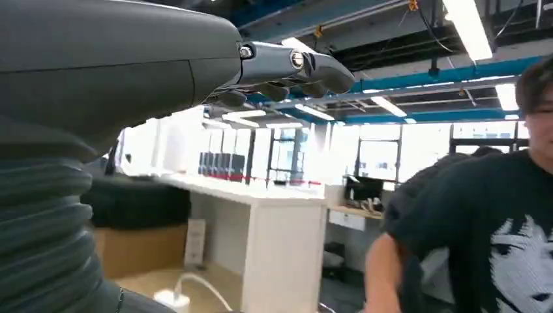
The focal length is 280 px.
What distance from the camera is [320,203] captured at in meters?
0.563

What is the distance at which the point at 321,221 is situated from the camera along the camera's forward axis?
1.858ft

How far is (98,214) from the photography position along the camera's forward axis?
644mm
